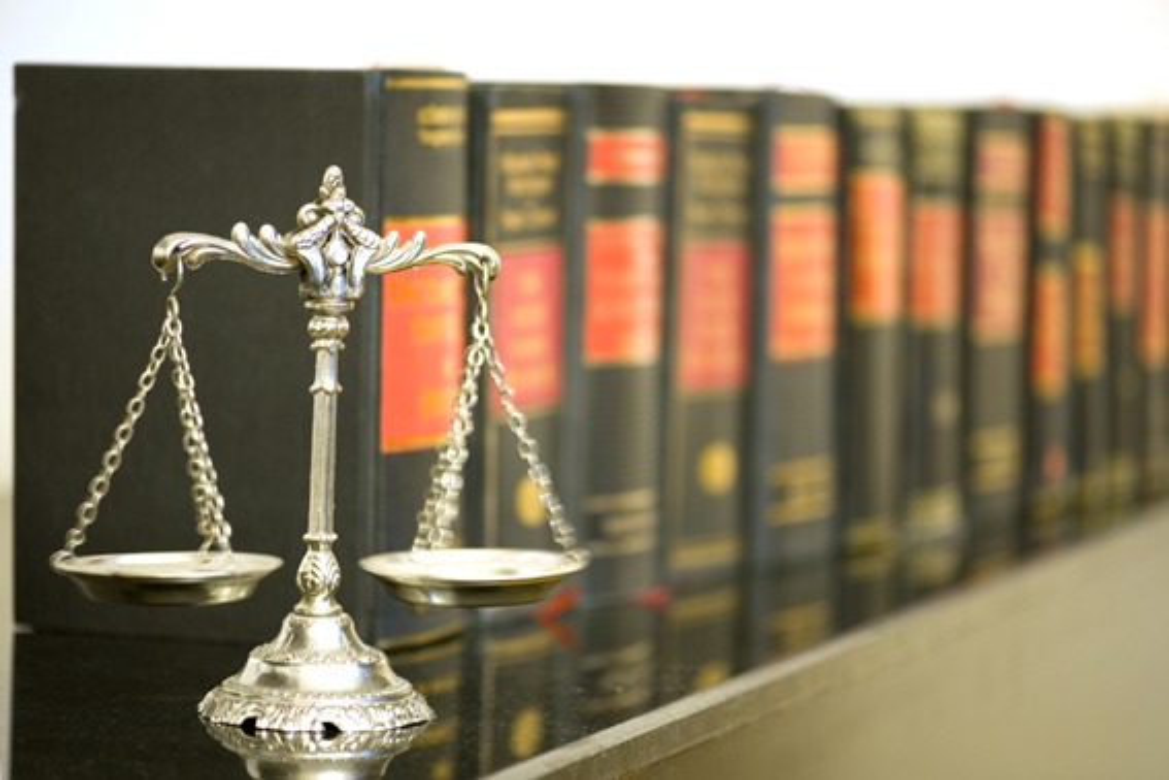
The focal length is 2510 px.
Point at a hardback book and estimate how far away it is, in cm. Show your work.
Pixel: (231, 322)
Edges: (178, 636), (240, 71)
Span in the image = sqrt((240 - 178)^2 + (636 - 71)^2) = 568 px
Actual span ≈ 26.0 cm
Distance from the camera = focal length * actual span / span in the image = 2510 * 26.0 / 568 = 114.9 cm
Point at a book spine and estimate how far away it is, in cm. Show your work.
Pixel: (417, 318)
Edges: (401, 644), (429, 75)
Span in the image = sqrt((429 - 401)^2 + (644 - 75)^2) = 570 px
Actual span ≈ 26.3 cm
Distance from the camera = focal length * actual span / span in the image = 2510 * 26.3 / 570 = 115.8 cm
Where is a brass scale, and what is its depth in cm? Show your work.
Pixel: (423, 572)
Edges: (316, 729), (332, 168)
Span in the image = sqrt((332 - 316)^2 + (729 - 168)^2) = 561 px
Actual span ≈ 22.1 cm
Distance from the camera = focal length * actual span / span in the image = 2510 * 22.1 / 561 = 98.9 cm
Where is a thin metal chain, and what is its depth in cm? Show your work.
Pixel: (462, 428)
Edges: (452, 541), (475, 277)
Span in the image = sqrt((475 - 452)^2 + (541 - 277)^2) = 265 px
Actual span ≈ 10.7 cm
Distance from the camera = focal length * actual span / span in the image = 2510 * 10.7 / 265 = 101.3 cm
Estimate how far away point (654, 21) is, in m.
1.641
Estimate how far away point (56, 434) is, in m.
1.163
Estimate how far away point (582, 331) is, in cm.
130.3
